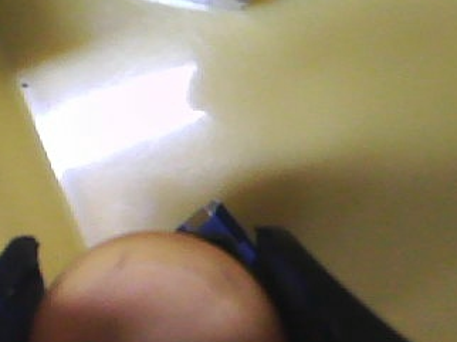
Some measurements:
Would the yellow tray at (398, 107) mostly fit inside a crop of the image's left half?
=> No.
Suppose you stand behind the camera facing the same way. Which shoulder, left or right, is the yellow tray at (398, 107) farther from?
=> Left.
